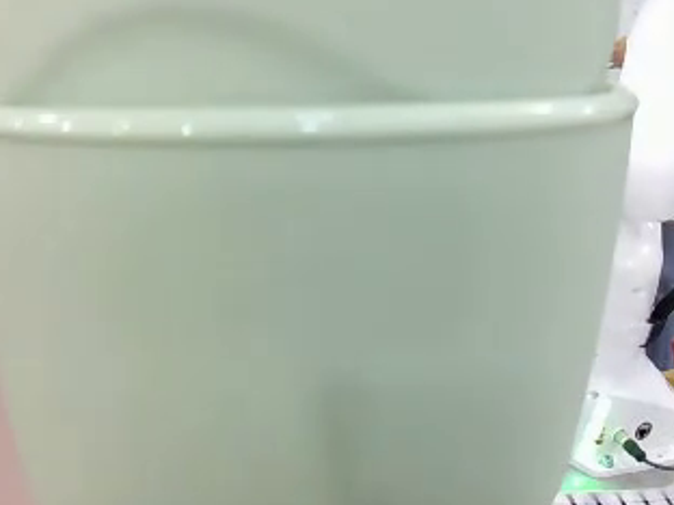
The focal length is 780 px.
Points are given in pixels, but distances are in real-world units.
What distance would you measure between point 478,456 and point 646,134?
0.691 meters

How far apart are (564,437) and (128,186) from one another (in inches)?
2.14

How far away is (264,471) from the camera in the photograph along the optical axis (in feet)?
0.227

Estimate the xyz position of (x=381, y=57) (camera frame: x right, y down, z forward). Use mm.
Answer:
(4, -15, 58)

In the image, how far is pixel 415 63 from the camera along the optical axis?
59 millimetres

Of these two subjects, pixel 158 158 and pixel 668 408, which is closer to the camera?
pixel 158 158

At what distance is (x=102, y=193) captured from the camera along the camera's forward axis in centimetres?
6.0

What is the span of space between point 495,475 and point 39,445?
47 millimetres

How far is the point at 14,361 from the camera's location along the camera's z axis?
0.239ft

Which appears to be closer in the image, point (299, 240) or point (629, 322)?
point (299, 240)

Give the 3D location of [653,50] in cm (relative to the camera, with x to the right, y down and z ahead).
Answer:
(30.1, -18.7, 68.0)

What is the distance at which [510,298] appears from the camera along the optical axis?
68 mm

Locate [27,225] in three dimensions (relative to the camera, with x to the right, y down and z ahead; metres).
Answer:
(-0.026, -0.002, 0.064)

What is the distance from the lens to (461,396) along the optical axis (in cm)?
7.0

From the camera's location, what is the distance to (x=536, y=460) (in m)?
0.080

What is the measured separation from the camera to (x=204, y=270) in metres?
0.061

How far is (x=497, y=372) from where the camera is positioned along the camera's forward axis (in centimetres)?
7.0

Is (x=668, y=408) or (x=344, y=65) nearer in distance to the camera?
(x=344, y=65)

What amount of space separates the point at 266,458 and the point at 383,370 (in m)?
0.013
